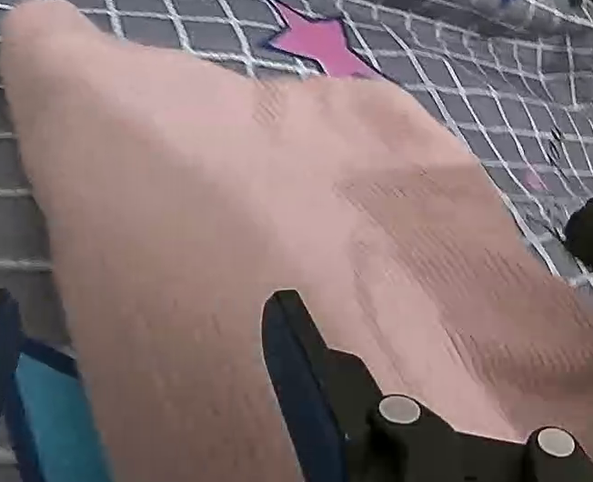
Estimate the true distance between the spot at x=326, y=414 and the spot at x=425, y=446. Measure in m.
0.017 metres
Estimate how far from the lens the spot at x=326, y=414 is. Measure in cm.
8.8 centimetres
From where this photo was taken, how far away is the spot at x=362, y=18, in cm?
47.1 centimetres
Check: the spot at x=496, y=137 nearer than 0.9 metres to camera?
Yes
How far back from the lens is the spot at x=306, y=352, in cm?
10.1 centimetres
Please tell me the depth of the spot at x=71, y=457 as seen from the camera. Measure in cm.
16.2 centimetres
